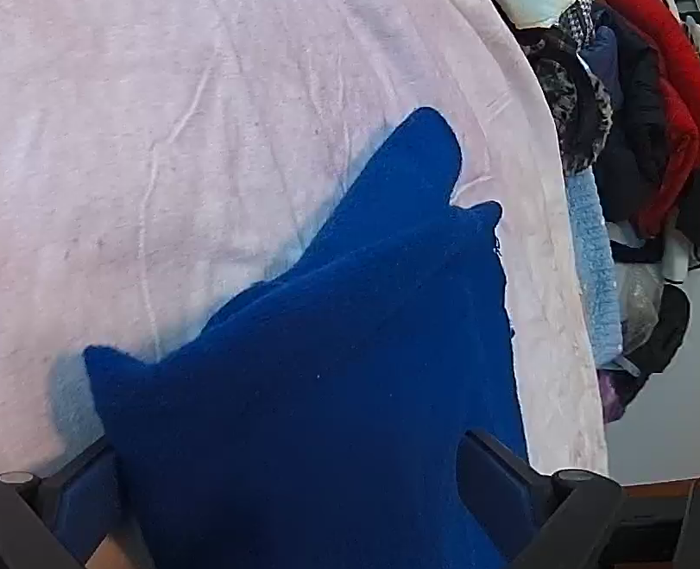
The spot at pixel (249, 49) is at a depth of 216 millimetres.
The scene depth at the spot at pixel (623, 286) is 1741 millimetres.
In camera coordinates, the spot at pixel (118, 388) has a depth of 130 millimetres.
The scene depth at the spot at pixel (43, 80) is 136 millimetres.
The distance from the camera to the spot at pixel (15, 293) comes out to 124 millimetres.
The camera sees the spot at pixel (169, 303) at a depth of 164 millimetres.
